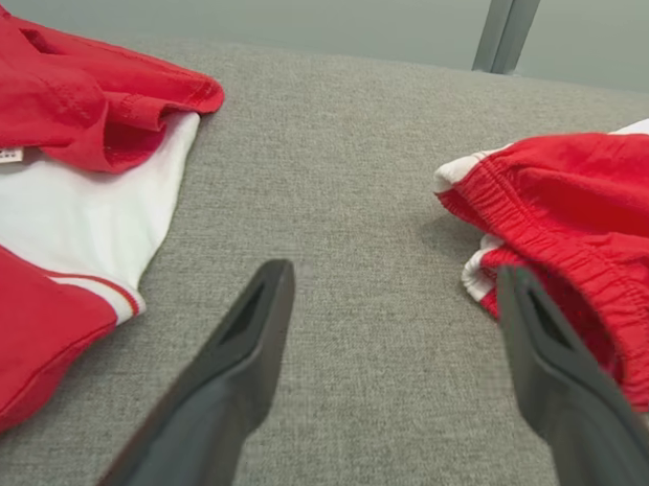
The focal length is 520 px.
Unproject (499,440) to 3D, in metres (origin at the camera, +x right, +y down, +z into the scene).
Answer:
(0.054, 0.061, 0.150)

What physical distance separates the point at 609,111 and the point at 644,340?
237 millimetres

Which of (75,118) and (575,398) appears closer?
(575,398)

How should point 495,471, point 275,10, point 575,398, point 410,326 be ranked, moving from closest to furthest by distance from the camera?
1. point 575,398
2. point 495,471
3. point 410,326
4. point 275,10

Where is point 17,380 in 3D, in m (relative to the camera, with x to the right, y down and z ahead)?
(-0.076, 0.034, 0.132)

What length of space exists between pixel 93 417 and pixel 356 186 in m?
0.135

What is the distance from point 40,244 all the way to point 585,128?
291mm

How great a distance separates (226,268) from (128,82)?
0.111 m

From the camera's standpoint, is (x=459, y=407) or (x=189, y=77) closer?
(x=459, y=407)

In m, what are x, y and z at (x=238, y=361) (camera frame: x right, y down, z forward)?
(-0.013, 0.019, 0.081)

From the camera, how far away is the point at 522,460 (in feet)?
0.480

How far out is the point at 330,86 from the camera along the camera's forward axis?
0.302 metres

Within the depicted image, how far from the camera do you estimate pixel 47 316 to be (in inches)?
5.62

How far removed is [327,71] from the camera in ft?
1.042

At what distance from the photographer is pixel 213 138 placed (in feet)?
0.795

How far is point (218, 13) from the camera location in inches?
21.10

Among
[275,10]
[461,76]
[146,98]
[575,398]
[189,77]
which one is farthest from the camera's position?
[275,10]

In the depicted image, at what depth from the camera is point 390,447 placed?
0.478 feet

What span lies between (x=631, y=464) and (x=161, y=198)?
18.1 centimetres

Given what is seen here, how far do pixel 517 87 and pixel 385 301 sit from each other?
22.9cm

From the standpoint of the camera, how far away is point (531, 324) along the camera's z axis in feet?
0.286

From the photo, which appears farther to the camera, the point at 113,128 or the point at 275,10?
the point at 275,10

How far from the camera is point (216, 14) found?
1.757 ft
